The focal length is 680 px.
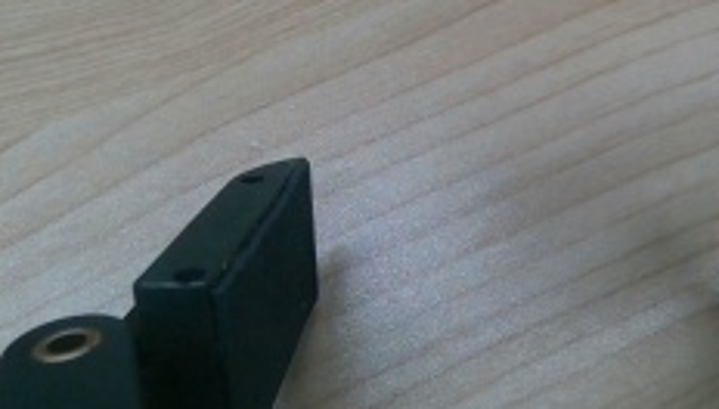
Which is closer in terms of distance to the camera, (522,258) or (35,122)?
(522,258)

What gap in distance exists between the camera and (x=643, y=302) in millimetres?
101

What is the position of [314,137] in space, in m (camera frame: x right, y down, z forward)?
(-0.008, -0.012, 0.123)

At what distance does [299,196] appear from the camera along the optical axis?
0.090m

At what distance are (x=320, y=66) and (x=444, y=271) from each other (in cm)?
4.8

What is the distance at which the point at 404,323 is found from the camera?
0.105 meters

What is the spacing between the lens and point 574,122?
117 millimetres

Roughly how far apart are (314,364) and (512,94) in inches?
2.32

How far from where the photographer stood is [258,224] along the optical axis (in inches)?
3.09

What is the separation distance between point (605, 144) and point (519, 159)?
0.052ft

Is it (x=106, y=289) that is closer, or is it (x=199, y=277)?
(x=199, y=277)

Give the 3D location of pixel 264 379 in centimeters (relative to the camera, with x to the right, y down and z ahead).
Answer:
(-1.0, 1.9, 7.8)

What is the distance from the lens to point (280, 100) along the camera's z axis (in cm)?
12.7

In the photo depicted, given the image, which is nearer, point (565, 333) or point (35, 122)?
point (565, 333)

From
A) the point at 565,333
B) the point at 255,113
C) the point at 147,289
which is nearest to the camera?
the point at 147,289

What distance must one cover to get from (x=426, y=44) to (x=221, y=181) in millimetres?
46

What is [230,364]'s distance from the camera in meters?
0.069

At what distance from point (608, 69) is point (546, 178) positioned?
1.07 inches

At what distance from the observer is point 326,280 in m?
0.110

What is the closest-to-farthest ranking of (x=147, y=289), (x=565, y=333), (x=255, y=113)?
(x=147, y=289) → (x=565, y=333) → (x=255, y=113)

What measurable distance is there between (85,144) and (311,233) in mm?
55

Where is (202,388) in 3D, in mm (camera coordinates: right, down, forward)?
(-15, 18, 68)

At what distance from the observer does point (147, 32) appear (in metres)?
0.138
